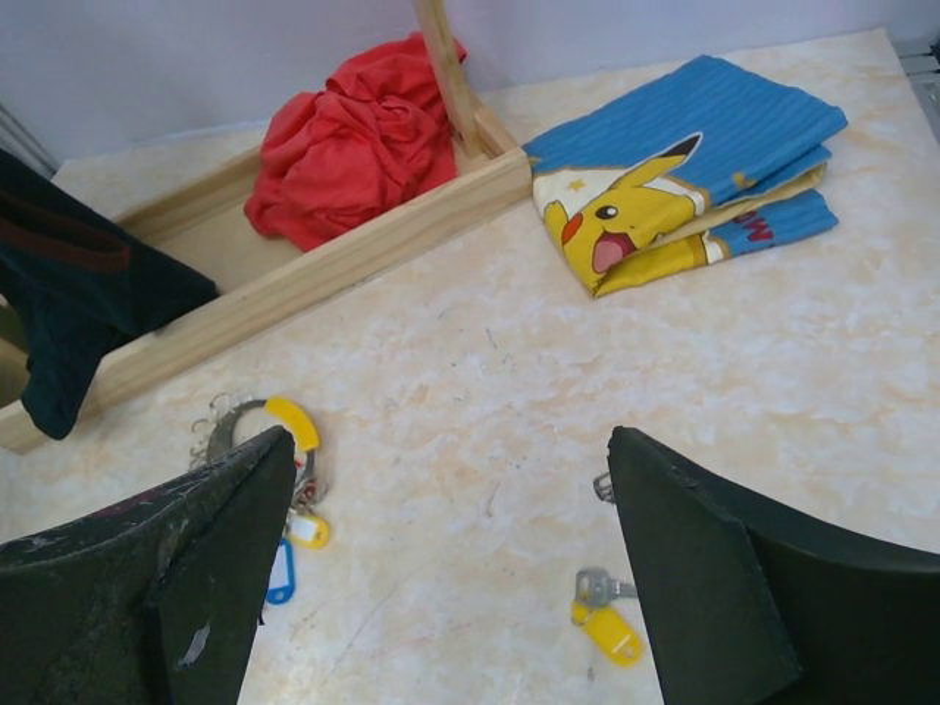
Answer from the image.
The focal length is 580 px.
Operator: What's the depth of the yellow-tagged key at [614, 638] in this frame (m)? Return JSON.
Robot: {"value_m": 0.340}
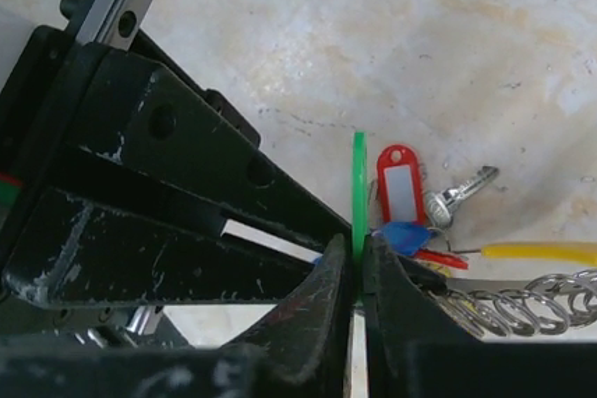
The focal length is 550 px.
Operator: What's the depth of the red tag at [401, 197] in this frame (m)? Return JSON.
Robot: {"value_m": 0.290}
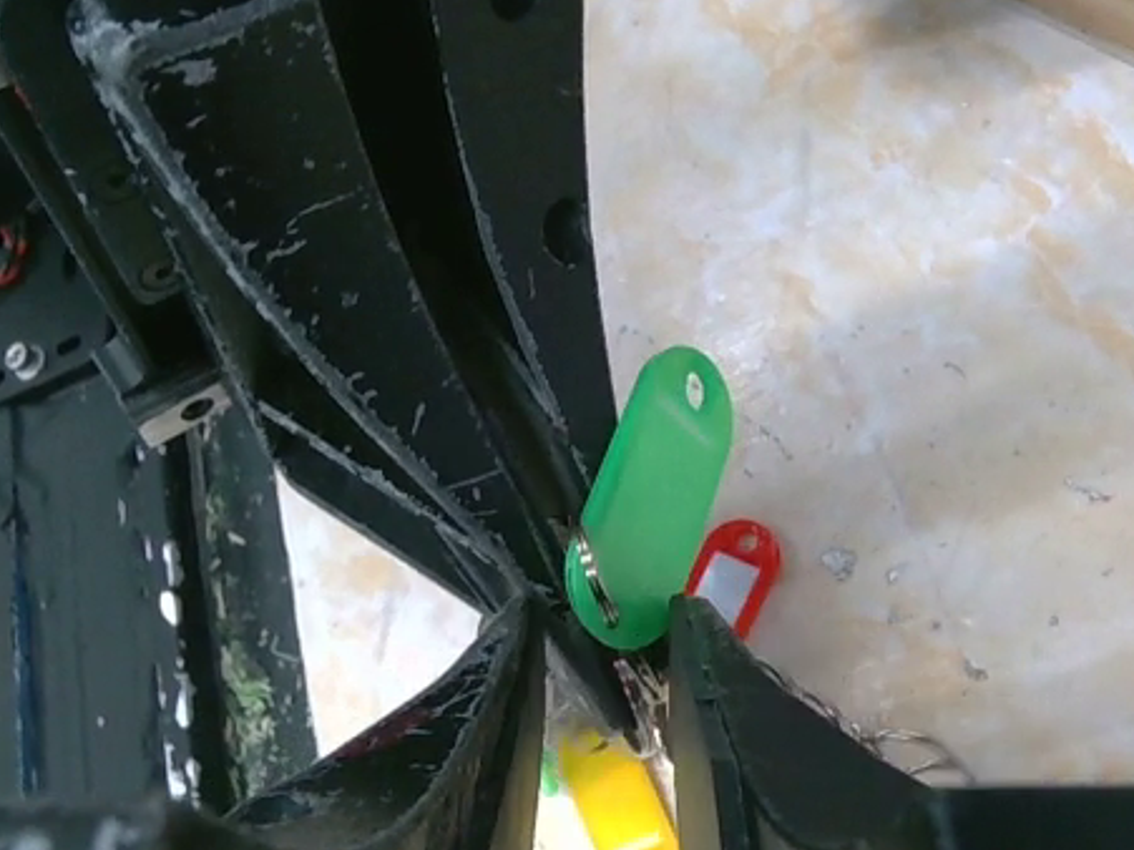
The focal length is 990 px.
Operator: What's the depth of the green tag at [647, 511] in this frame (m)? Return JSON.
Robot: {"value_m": 0.146}
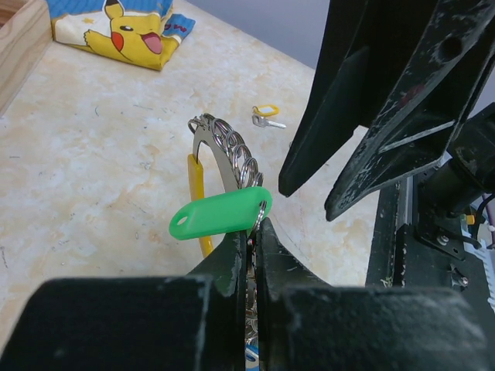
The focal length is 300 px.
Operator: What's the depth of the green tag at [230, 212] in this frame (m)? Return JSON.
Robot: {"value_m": 0.123}
